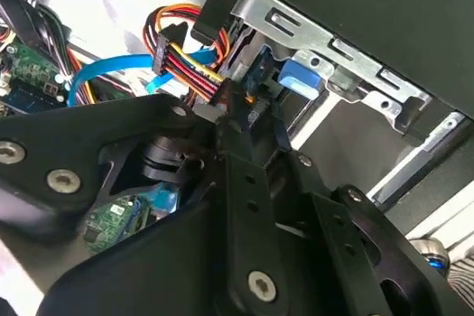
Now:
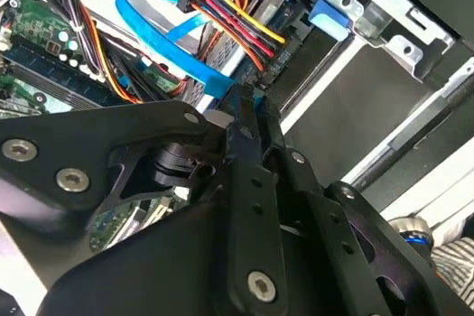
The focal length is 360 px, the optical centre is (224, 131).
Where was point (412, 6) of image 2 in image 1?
[381, 68]
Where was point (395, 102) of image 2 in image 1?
[381, 148]
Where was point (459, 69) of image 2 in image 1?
[439, 123]
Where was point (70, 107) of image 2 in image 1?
hidden
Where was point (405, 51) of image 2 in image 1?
[383, 106]
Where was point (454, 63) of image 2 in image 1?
[434, 118]
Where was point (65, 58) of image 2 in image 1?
[62, 99]
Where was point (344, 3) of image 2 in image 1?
[313, 63]
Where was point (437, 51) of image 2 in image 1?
[415, 106]
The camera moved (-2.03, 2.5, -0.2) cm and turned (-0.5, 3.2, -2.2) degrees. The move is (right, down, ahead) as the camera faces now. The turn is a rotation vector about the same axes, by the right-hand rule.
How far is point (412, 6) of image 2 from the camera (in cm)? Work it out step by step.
Match in image 1: (381, 68)
Lens distortion: small
Corrected for the turn = (381, 68) rotated by (0.5, -3.2, 2.2) degrees = (360, 72)
Disparity in y = 72 − 6 = 66 px
Pixels from centre = 72 − 131 = -59 px
Depth = (focal length × move down − pixels from centre × move ahead) ÷ disparity = (360 × 2.5 − (-59) × (-0.2)) ÷ 66 = (900 − 11.8) ÷ 66 = 888.2 ÷ 66 = 13.5 cm
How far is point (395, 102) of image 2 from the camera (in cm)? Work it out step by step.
Match in image 1: (381, 148)
Lens distortion: small
Corrected for the turn = (381, 148) rotated by (0.5, -3.2, 2.2) degrees = (357, 150)
Disparity in y = 150 − 102 = 48 px
Pixels from centre = 150 − 131 = 19 px
Depth = (focal length × move down − pixels from centre × move ahead) ÷ disparity = (360 × 2.5 − 19 × (-0.2)) ÷ 48 = (900 − (-3.8)) ÷ 48 = 903.8 ÷ 48 = 18.8 cm
